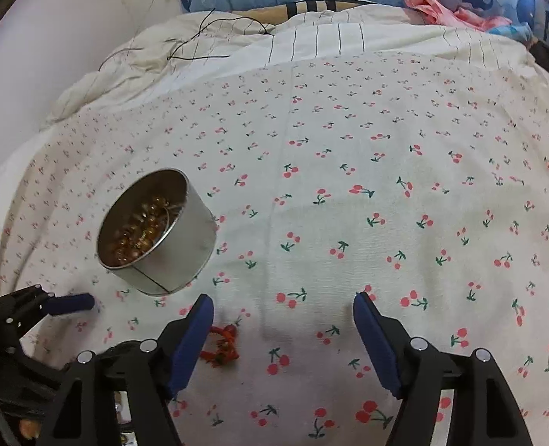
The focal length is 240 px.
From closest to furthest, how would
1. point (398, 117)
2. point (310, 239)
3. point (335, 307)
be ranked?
point (335, 307) < point (310, 239) < point (398, 117)

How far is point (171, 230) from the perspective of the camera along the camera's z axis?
143 millimetres

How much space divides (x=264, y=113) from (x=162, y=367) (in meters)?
0.294

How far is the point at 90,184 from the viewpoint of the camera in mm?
299

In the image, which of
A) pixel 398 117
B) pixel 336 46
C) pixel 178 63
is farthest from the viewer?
pixel 178 63

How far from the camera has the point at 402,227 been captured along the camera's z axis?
14.4 centimetres

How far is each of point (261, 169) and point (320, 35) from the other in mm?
477

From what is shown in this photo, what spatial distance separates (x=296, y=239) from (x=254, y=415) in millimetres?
114

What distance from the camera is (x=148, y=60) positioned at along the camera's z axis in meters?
0.588

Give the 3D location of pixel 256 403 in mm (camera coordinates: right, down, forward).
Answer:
(-10, 95, 99)

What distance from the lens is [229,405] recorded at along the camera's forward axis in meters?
0.101

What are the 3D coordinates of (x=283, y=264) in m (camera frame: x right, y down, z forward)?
(0.006, 0.027, 0.154)

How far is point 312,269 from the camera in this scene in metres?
0.147

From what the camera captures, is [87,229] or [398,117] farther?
[87,229]

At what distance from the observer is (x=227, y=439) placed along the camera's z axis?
0.085 metres

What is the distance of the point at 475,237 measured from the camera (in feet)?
0.402

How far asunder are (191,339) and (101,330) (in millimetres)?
153

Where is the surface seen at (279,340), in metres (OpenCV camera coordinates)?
(0.003, 0.069, 0.129)

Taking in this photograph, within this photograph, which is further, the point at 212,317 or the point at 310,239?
the point at 310,239

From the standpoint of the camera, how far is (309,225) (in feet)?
0.535

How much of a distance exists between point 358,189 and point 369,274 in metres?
0.066

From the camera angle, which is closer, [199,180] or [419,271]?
[419,271]

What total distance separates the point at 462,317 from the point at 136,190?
0.894 feet
